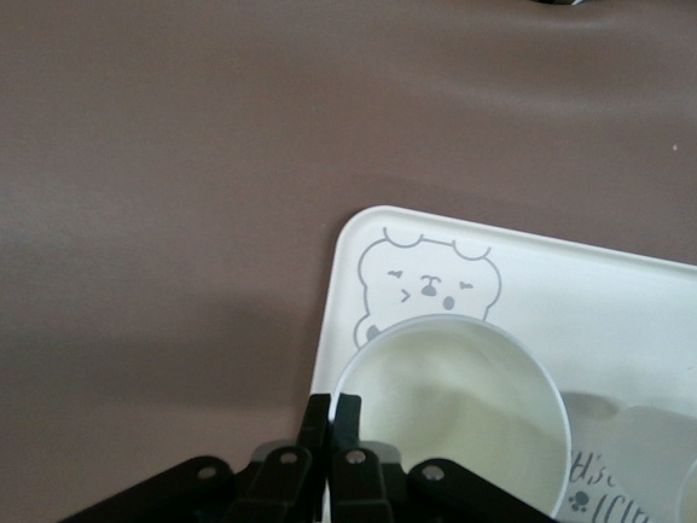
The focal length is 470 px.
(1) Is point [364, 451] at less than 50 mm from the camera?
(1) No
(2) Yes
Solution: (1) No
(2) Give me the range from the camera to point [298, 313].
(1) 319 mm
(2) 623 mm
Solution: (1) 319 mm
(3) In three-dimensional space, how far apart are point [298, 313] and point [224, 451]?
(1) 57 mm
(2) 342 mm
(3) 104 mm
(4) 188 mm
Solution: (3) 104 mm
